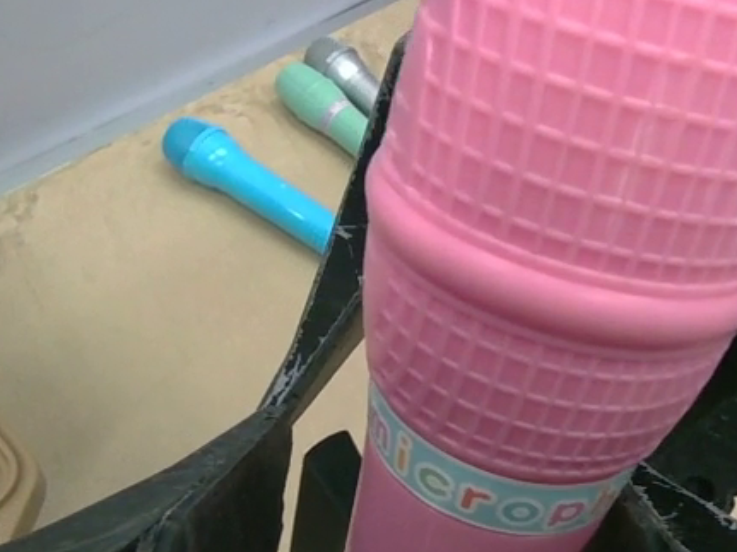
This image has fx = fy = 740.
[request] whats closer to the camera pixel [77, 207] or pixel [498, 332]
[reply] Of pixel [77, 207] and pixel [498, 332], the lower depth value goes to pixel [498, 332].
[request] the depth at pixel [236, 412]? Give it in centimeters.
[reply] In camera coordinates, pixel [236, 412] has a depth of 52.2 centimeters.
[request] How far is pixel [522, 19] from where the picture was taken? Give it in centimeters.
[reply] Along the camera's viewing axis, pixel [522, 19] is 6.2 centimeters out.
[request] Between pixel [291, 33] and pixel [171, 375], which is nearer the lens?
[reply] When pixel [171, 375] and pixel [291, 33] are compared by distance to the camera, the closer is pixel [171, 375].
[request] How far is pixel [440, 245] from where the picture was taken? Give it in centimeters.
[reply] Pixel [440, 245] appears at a camera distance of 7.3 centimeters.
